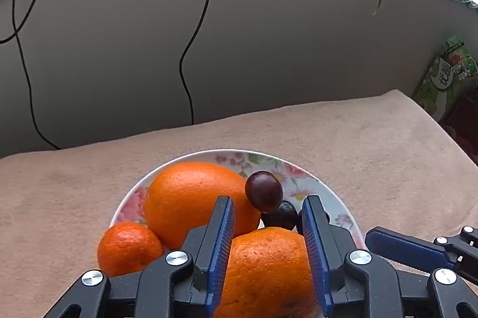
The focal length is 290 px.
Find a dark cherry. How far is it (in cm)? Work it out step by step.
Pixel: (264, 193)
Edge pixels: (252, 174), (276, 208)
Span in the image = sqrt((276 - 252)^2 + (208 - 174)^2) = 42 px
Actual span: about 2.4 cm
Depth = focal length * actual span / span in the image = 290 * 2.4 / 42 = 16.6 cm
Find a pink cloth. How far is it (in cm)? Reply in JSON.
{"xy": [40, 214], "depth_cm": 17.5}
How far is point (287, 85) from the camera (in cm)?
51.7
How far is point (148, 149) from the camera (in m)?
0.260
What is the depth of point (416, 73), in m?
0.723
